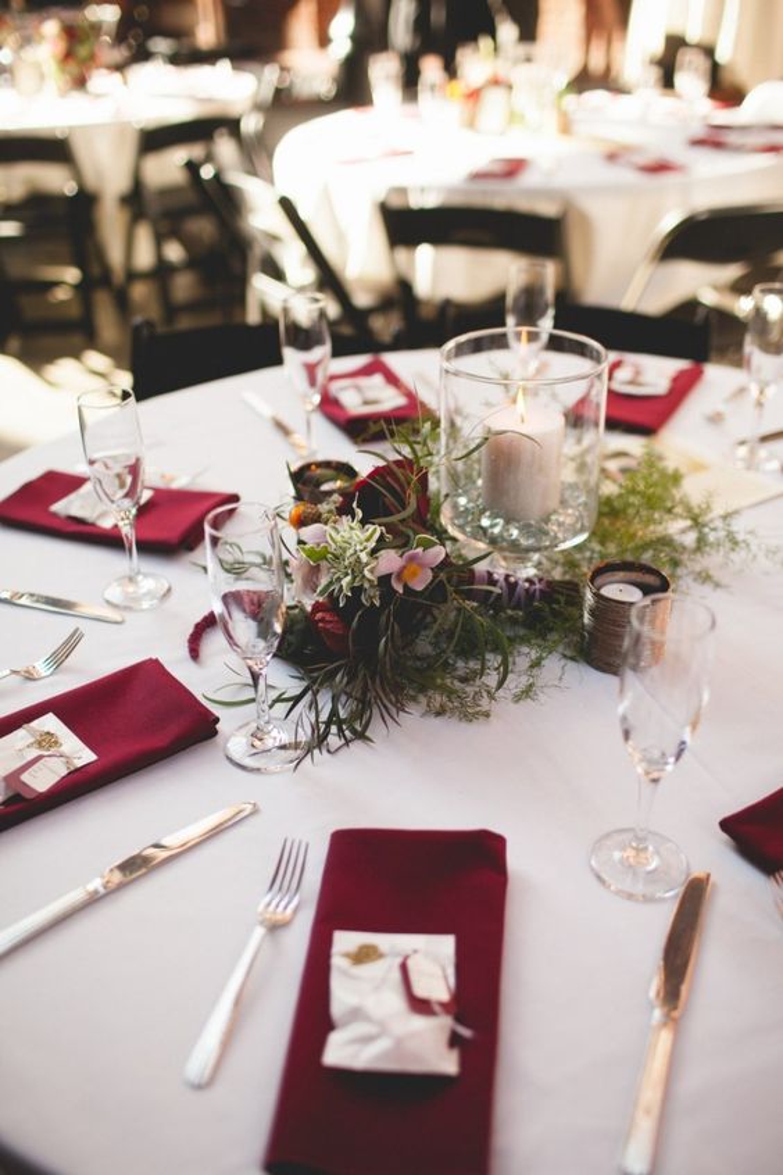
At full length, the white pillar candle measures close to 9.5 cm.
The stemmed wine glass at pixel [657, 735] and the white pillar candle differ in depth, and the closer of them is the stemmed wine glass.
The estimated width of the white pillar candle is 6.5 cm.
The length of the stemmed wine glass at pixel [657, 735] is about 19.5 cm.
